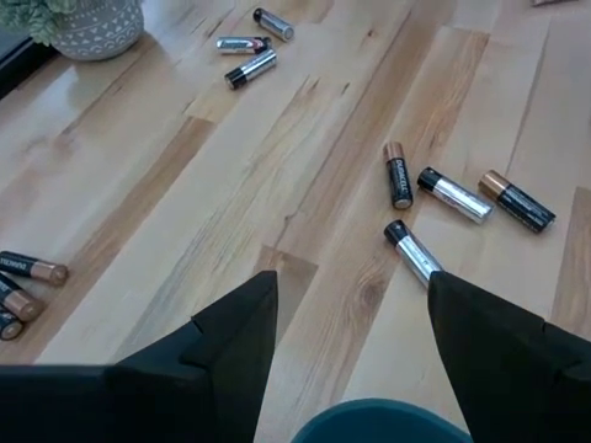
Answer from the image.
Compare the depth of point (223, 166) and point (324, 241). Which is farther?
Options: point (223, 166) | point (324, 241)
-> point (223, 166)
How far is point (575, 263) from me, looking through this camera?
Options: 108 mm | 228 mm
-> 228 mm
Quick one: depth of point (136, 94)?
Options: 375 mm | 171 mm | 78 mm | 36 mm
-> 375 mm
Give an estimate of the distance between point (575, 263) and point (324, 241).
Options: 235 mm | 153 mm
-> 153 mm
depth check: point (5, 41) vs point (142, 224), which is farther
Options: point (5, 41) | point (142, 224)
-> point (5, 41)
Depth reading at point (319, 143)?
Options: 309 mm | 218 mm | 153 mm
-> 309 mm
